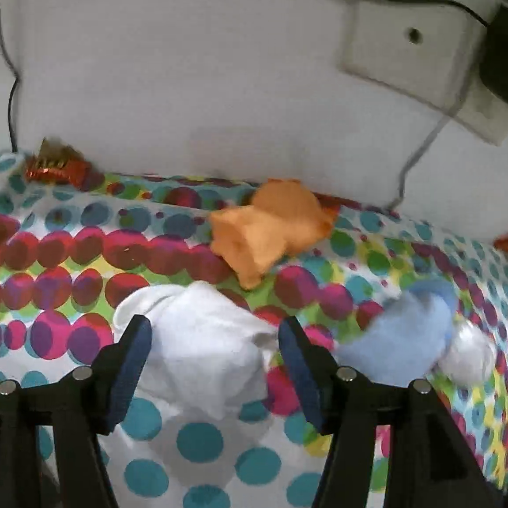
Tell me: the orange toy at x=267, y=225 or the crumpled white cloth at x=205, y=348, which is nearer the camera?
The crumpled white cloth.
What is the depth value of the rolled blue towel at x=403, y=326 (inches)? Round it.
4 inches.
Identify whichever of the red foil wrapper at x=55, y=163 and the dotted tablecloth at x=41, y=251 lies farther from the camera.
The red foil wrapper.
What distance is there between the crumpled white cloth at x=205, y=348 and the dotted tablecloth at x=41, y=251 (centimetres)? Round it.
15 centimetres.
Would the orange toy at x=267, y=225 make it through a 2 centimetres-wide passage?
No.
